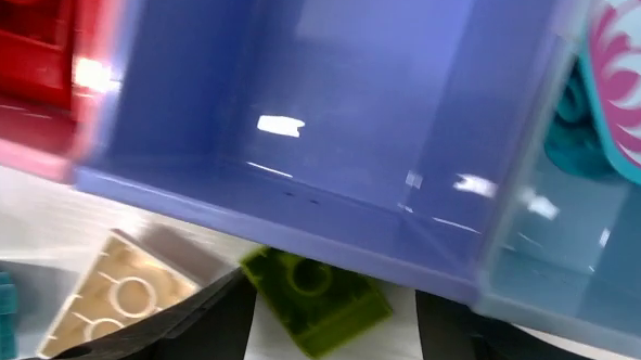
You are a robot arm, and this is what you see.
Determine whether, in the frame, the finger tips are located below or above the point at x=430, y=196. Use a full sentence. In the frame, the finger tips are below the point at x=430, y=196.
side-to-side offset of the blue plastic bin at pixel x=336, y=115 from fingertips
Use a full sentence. The left/right gap between the gripper fingers and the blue plastic bin at pixel x=336, y=115 measures 0.1 cm right.
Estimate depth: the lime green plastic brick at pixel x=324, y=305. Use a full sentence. The estimated depth of the lime green plastic brick at pixel x=324, y=305 from the camera is 14.0 cm.
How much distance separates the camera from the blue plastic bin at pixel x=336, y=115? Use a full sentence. In camera coordinates, the blue plastic bin at pixel x=336, y=115 has a depth of 14.2 cm.
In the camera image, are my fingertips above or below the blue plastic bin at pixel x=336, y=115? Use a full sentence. In the camera image, the fingertips are below the blue plastic bin at pixel x=336, y=115.
